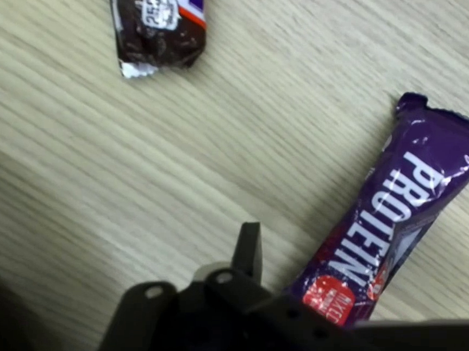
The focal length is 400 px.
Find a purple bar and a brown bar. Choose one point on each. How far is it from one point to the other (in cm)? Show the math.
Purple bar: at (376, 217), depth ~ 15.4 cm
Brown bar: at (162, 32), depth ~ 14.2 cm
Gap in the image plane ~ 10.4 cm
Depth gap = 15.4 - 14.2 = 1.2 cm
Total distance = sqrt(gap in the image plane**2 + depth gap**2) = sqrt(10.4**2 + 1.2**2) = 10.5 cm
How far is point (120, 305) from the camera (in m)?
0.101
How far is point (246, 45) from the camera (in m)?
0.169
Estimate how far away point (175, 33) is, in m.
0.144
